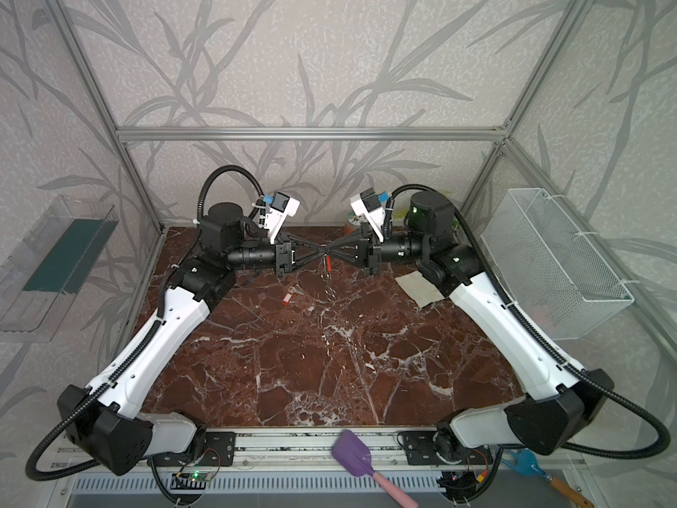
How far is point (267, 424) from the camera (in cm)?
79.2
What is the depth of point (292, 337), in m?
0.939
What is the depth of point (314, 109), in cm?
93.9
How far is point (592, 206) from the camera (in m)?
0.723
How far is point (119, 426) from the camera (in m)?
0.382
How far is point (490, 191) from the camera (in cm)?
109.3
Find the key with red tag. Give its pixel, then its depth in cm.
(291, 290), 105.0 cm
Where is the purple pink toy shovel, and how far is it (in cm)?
(349, 452), 73.6 cm
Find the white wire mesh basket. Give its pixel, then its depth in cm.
(569, 287), 63.1 cm
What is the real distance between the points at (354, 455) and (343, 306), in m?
0.412
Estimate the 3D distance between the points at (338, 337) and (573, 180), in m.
0.724
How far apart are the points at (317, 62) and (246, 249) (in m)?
0.598
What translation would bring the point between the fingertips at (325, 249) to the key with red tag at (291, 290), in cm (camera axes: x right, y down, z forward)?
-7.1, 13.4, 43.7
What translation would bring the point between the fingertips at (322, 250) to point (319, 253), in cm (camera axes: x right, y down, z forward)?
-0.7, 0.7, -0.9
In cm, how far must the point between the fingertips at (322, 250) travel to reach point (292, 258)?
6.4
